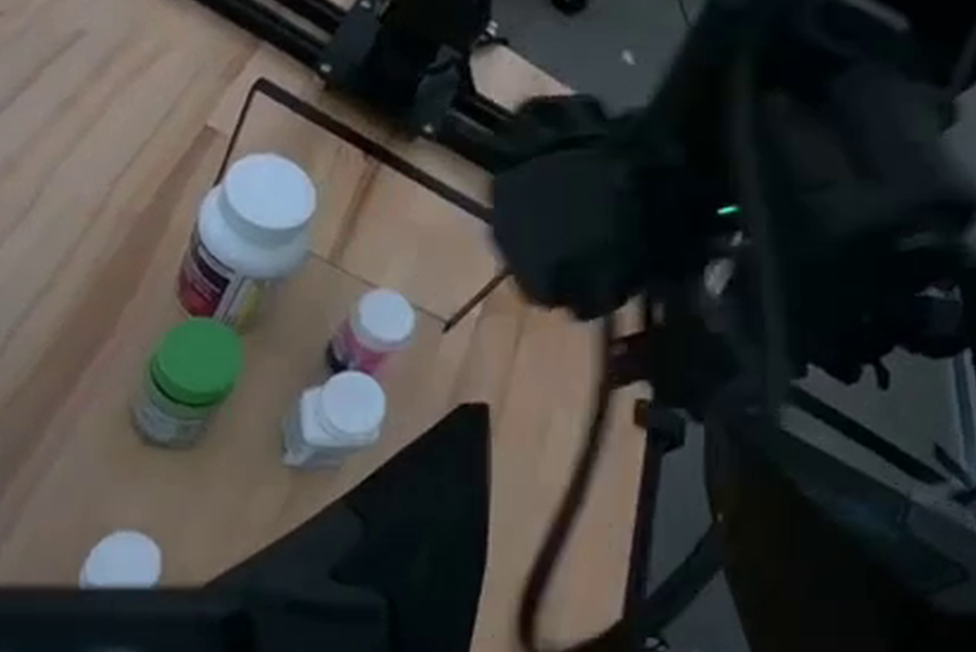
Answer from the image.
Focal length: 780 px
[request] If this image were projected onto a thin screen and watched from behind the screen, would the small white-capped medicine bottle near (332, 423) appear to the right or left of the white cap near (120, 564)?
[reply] Left
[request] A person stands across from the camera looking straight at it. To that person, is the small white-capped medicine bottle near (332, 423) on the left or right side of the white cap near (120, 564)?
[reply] Left
